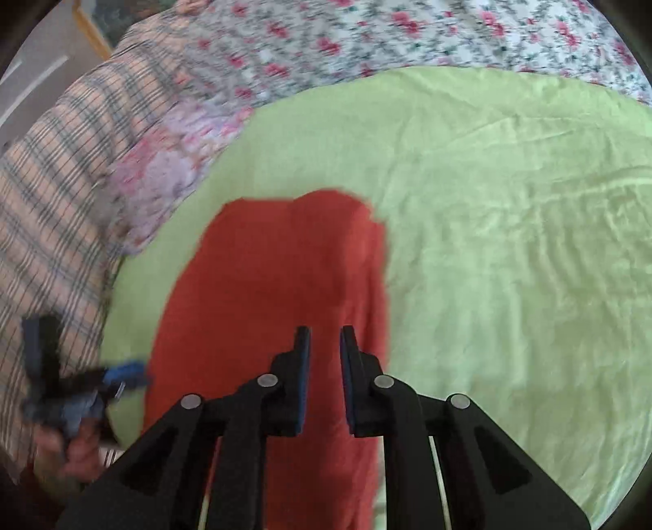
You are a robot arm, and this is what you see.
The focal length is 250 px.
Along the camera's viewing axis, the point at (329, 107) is 358 mm out.
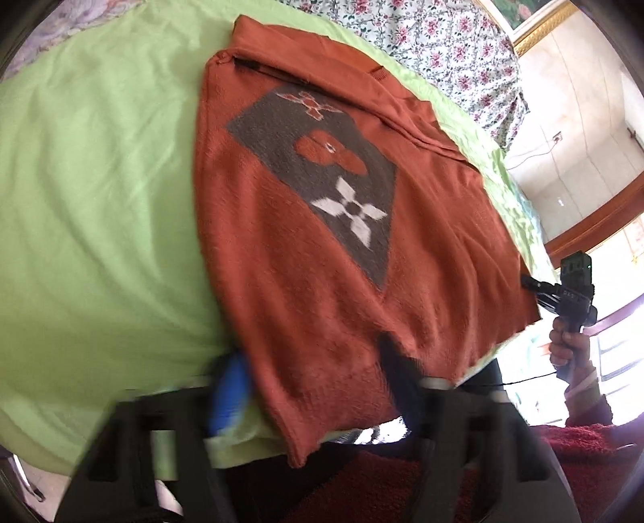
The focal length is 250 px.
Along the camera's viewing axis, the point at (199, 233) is 121 mm out.
